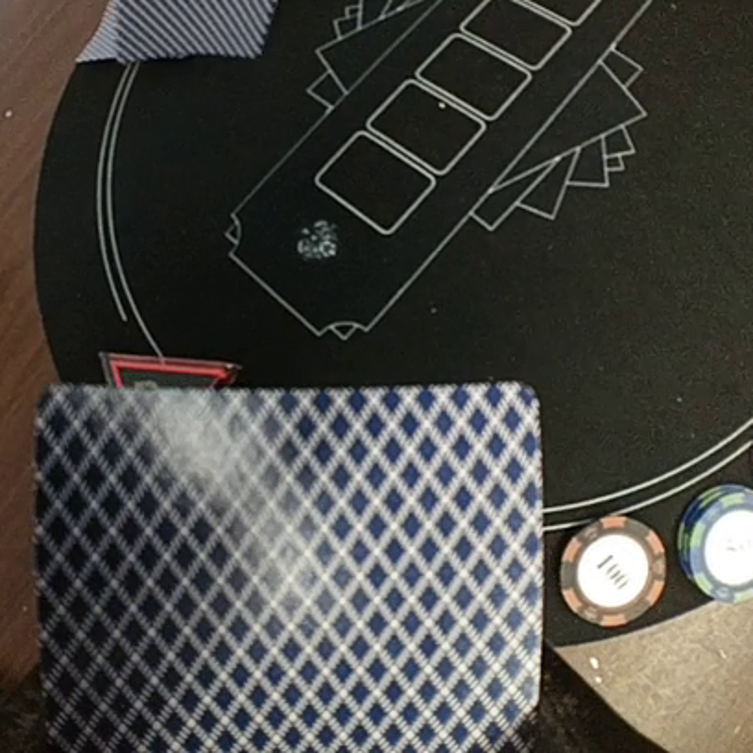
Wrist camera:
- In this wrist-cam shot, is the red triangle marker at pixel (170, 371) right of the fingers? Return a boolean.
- False
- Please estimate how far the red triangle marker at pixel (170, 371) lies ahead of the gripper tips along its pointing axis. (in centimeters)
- 17 centimeters more.
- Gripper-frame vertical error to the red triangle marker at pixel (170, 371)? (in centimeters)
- It's 4 centimeters down.
